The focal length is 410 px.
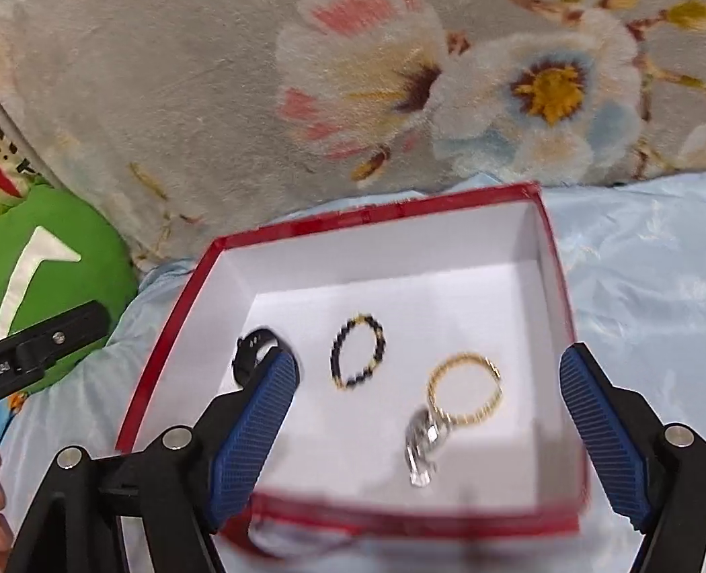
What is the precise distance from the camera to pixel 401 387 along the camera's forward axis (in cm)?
33.1

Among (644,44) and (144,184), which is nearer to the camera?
(644,44)

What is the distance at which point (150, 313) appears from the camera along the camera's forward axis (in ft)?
1.700

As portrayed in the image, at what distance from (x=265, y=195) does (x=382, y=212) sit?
190mm

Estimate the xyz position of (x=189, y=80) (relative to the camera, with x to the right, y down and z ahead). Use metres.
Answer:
(-0.174, -0.199, 0.362)

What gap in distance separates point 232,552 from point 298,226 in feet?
0.964

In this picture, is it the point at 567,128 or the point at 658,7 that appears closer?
the point at 658,7

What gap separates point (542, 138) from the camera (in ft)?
1.148

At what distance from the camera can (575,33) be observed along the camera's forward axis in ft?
0.847

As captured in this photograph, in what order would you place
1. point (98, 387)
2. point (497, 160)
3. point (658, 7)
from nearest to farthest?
point (658, 7) < point (497, 160) < point (98, 387)

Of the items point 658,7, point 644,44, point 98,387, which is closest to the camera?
point 658,7

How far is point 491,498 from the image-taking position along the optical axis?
0.802 ft

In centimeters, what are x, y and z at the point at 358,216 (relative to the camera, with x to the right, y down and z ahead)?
(0.4, -6.1, 36.4)

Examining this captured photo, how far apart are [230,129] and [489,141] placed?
0.885 ft

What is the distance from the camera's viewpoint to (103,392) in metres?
0.468

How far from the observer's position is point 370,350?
1.198 ft

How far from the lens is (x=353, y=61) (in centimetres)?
32.5

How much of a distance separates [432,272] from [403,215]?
7.2cm

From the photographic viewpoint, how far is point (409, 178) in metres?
0.429

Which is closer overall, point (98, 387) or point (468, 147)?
point (468, 147)

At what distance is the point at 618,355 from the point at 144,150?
1.772 feet

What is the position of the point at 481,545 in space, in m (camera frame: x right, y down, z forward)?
(0.074, 0.172, 0.225)

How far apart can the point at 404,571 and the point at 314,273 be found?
0.964ft
